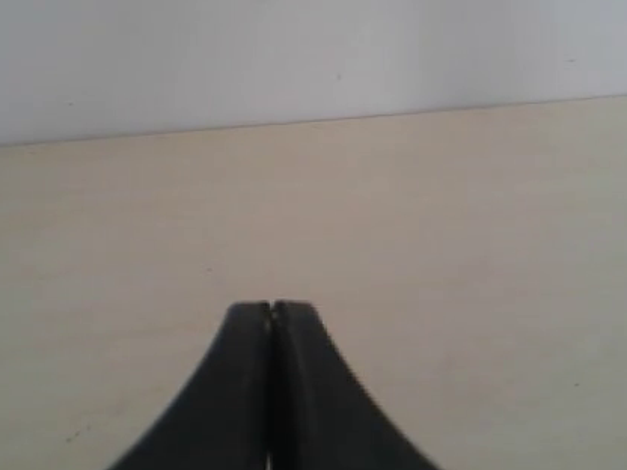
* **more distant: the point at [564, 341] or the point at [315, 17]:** the point at [315, 17]
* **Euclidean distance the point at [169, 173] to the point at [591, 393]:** 36 cm
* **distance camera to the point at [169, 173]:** 62 cm
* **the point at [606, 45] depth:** 74 cm
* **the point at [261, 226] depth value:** 55 cm
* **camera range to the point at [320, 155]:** 65 cm
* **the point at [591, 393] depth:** 41 cm
